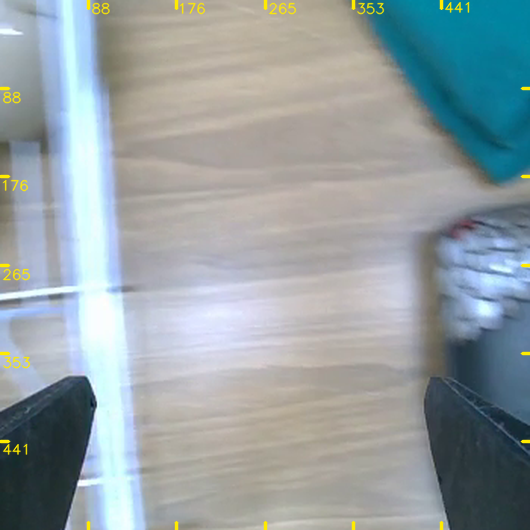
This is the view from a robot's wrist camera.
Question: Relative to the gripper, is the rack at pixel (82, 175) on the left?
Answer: Yes

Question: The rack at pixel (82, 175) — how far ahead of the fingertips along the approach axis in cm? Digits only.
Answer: 21.8

